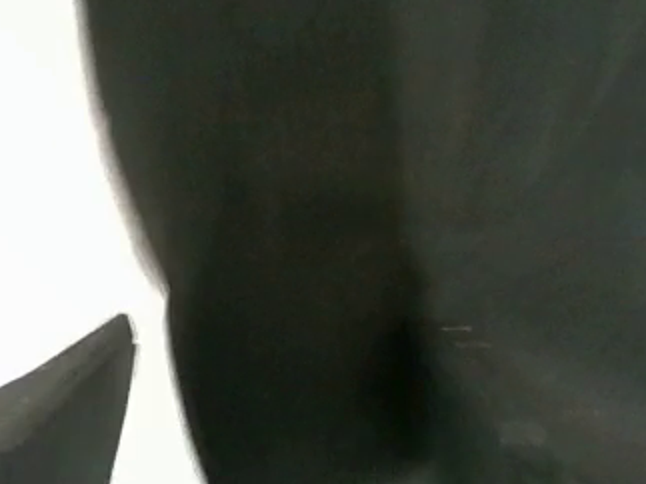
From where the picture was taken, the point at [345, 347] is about 17.4cm away.
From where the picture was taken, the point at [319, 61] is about 15.3cm away.
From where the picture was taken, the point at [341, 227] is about 16.5cm away.
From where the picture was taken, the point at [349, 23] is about 15.1cm away.
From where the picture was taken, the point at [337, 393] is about 17.8cm away.
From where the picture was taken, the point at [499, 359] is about 11.7cm away.
